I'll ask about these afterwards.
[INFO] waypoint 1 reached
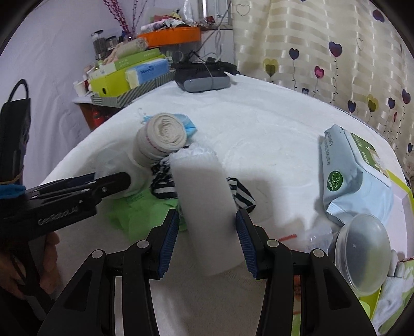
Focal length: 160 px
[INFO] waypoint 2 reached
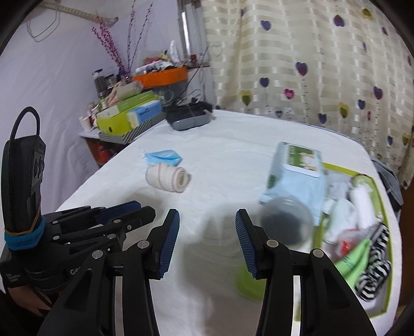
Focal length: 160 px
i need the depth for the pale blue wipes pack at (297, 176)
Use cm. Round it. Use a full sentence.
The pale blue wipes pack at (297, 176) sits 19 centimetres from the camera.

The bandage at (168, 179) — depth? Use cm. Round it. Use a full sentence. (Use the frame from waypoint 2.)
The range from the camera to the bandage at (168, 179) is 27 centimetres.

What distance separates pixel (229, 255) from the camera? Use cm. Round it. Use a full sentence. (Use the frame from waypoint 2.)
The z-distance from the camera to pixel (229, 255) is 19 centimetres.

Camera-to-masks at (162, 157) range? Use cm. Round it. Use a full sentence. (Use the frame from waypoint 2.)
Along the camera's viewing axis, the masks at (162, 157) are 34 centimetres out.

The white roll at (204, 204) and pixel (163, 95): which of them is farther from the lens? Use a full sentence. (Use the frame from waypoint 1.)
Checking the white roll at (204, 204) against pixel (163, 95), the farther from the camera turns out to be pixel (163, 95).

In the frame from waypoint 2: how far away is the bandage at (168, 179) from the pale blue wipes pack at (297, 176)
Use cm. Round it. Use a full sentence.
Taking depth into account, the pale blue wipes pack at (297, 176) and the bandage at (168, 179) are 20 centimetres apart.

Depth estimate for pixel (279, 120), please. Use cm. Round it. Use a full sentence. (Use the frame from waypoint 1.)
The image puts pixel (279, 120) at a depth of 26 centimetres.

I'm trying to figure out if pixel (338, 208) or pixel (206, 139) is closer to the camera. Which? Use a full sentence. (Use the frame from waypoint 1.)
For pixel (338, 208) versus pixel (206, 139), closer to the camera is pixel (338, 208).

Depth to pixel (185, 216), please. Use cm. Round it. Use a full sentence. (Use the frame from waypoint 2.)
The image puts pixel (185, 216) at a depth of 25 centimetres.

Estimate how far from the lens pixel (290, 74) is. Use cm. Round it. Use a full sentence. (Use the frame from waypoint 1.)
Pixel (290, 74) has a depth from the camera of 45 centimetres.

